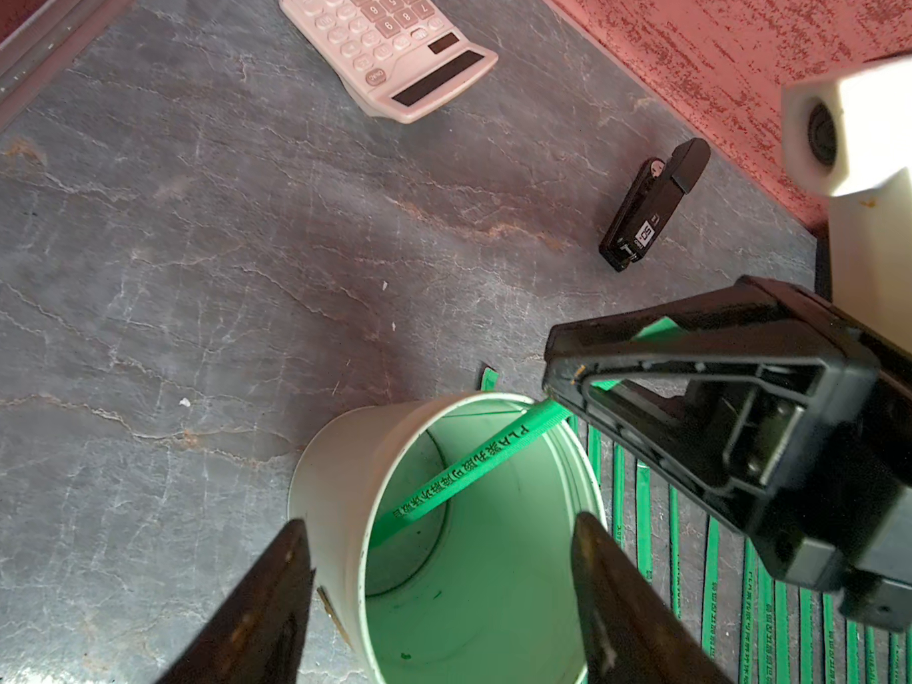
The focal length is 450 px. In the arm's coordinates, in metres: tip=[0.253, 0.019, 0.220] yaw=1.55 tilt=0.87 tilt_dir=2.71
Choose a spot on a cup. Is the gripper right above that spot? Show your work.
Cup: pixel (330, 544)
Spot straight below the gripper: (361, 502)
Offset right in the picture ≈ -0.004 m
Offset up in the picture ≈ -0.016 m
Picture right, in the arm's axes = (cos(yaw), sin(yaw)) = (cos(1.55), sin(1.55)) = (0.021, 1.000)
Picture up, in the arm's axes = (-sin(yaw), cos(yaw)) = (-1.000, 0.021)
Move = offset right * picture right + offset up * picture up = -0.004 * (0.021, 1.000) + (-0.016) * (-1.000, 0.021) = (0.016, -0.004) m
Goal = tip + move = (0.253, 0.019) + (0.016, -0.004) = (0.269, 0.015) m
Distance to move = sqrt(0.016^2 + (-0.004)^2) = 0.016 m
Lined up (within 0.02 m)? 0.016 < 0.02, so yes
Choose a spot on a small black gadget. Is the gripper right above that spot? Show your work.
Small black gadget: pixel (653, 206)
Spot straight below the gripper: (361, 502)
Offset right in the picture ≈ 0.299 m
Offset up in the picture ≈ 0.213 m
Picture right, in the arm's axes = (cos(yaw), sin(yaw)) = (cos(1.55), sin(1.55)) = (0.021, 1.000)
Picture up, in the arm's axes = (-sin(yaw), cos(yaw)) = (-1.000, 0.021)
Move = offset right * picture right + offset up * picture up = 0.299 * (0.021, 1.000) + 0.213 * (-1.000, 0.021) = (-0.207, 0.303) m
Goal = tip + move = (0.253, 0.019) + (-0.207, 0.303) = (0.046, 0.322) m
Distance to move = sqrt((-0.207)^2 + 0.303^2) = 0.367 m
Lined up (within 0.02 m)? 0.367 >= 0.02, so no
